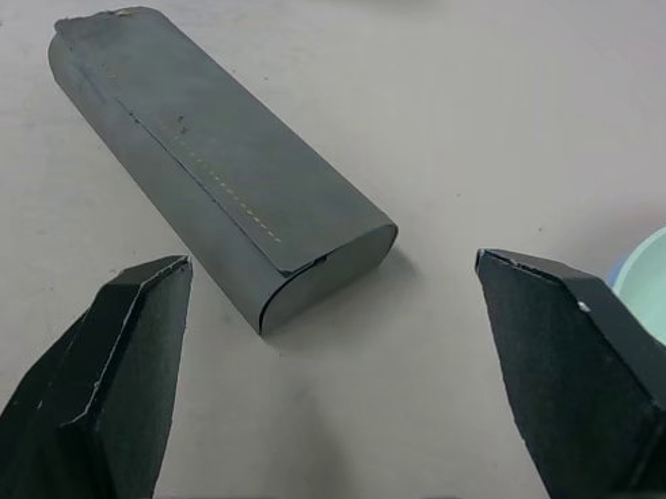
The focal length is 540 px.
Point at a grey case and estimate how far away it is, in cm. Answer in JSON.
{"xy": [270, 218], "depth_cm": 14.8}
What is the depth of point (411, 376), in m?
0.16
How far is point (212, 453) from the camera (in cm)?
13.3
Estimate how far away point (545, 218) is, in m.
0.21
